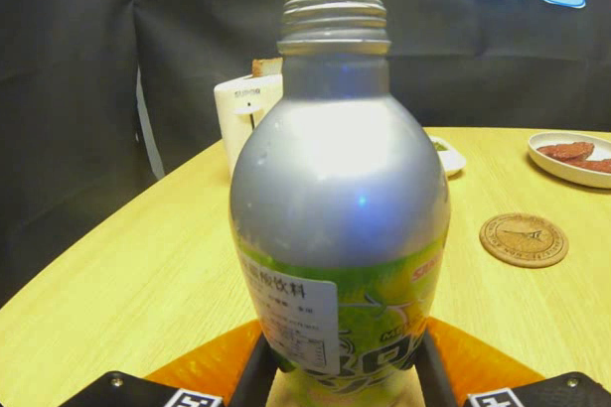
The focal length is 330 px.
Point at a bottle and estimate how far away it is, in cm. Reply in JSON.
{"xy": [341, 188], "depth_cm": 7.1}
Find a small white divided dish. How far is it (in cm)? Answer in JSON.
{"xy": [605, 181], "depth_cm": 33.1}
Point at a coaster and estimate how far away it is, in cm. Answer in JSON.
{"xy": [522, 237], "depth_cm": 27.7}
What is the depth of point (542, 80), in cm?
62.6
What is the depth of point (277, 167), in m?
0.07
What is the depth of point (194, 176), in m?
0.49
